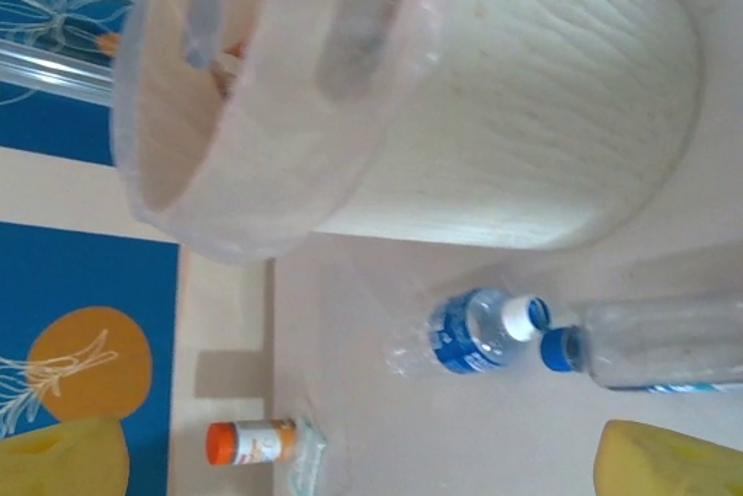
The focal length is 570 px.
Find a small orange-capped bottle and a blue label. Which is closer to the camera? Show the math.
Small orange-capped bottle: at (250, 440), depth ≈ 71.4 cm
Blue label: at (454, 345), depth ≈ 43.9 cm
Comparison: 43.9 < 71.4
Closer: blue label
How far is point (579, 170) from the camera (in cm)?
33.0
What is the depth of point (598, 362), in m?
0.344
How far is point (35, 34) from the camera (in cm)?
78.3
